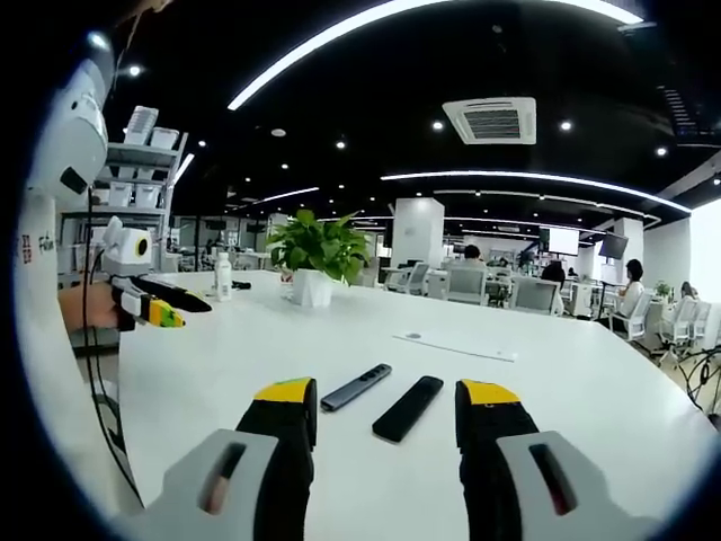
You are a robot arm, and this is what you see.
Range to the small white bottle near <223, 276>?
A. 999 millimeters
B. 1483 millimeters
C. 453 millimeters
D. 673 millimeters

D. 673 millimeters

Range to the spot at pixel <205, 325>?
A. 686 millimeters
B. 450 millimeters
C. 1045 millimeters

B. 450 millimeters

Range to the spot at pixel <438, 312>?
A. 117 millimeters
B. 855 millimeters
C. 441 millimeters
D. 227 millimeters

B. 855 millimeters

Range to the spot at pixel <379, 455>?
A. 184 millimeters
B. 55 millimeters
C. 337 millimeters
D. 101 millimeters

A. 184 millimeters

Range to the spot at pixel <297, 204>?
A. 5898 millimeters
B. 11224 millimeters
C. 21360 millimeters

A. 5898 millimeters

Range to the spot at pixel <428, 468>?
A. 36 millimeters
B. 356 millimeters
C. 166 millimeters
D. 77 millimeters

C. 166 millimeters

